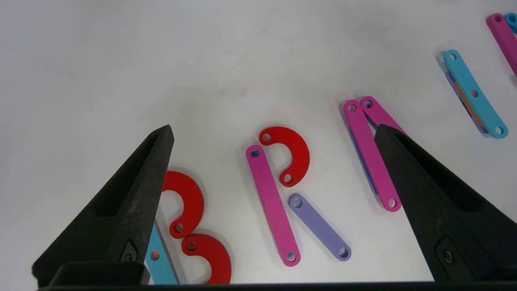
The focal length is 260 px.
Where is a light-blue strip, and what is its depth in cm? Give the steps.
Position in the image: (494, 124)
Endpoints: (446, 51), (502, 138)
Apparent size = sqrt((502 - 446)^2 + (138 - 51)^2) = 103 px
Real size: about 11.9 cm
Distance = focal length * real size / apparent size = 260 * 11.9 / 103 = 30.0 cm
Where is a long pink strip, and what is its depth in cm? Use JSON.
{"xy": [496, 21], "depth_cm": 33.0}
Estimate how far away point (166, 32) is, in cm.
30.7
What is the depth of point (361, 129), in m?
0.290
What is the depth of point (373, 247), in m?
0.282
